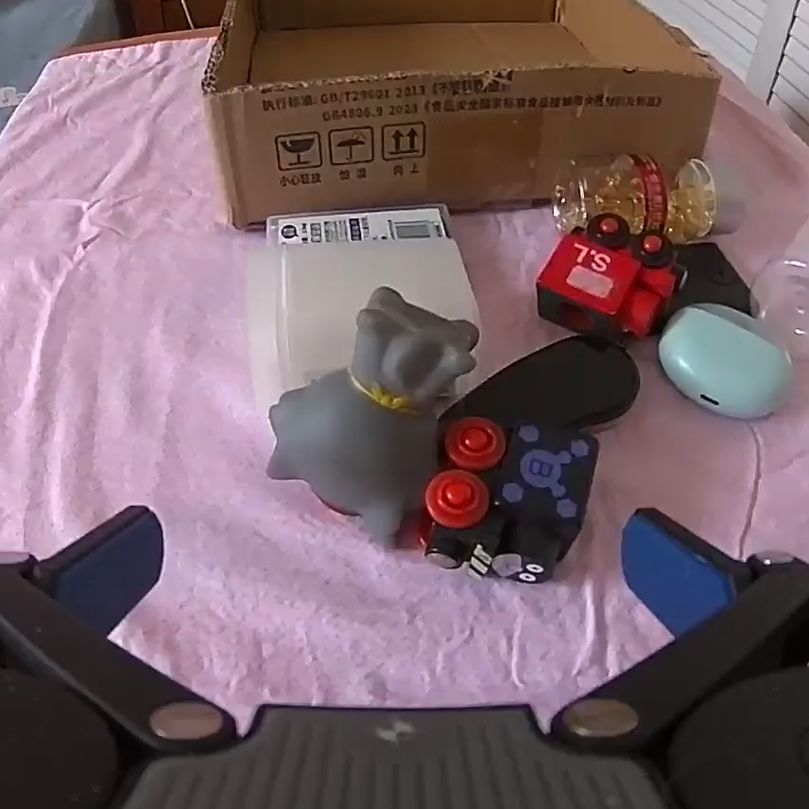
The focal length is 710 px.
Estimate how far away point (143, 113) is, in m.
0.433
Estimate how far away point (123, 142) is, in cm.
41.0
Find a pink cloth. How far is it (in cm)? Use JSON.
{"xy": [62, 379], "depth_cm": 27.8}
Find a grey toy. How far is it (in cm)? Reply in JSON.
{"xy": [356, 430], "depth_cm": 21.4}
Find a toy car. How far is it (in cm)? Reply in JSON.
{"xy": [609, 285], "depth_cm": 27.6}
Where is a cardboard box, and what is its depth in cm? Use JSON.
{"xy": [488, 111], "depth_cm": 31.2}
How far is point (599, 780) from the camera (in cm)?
5.1
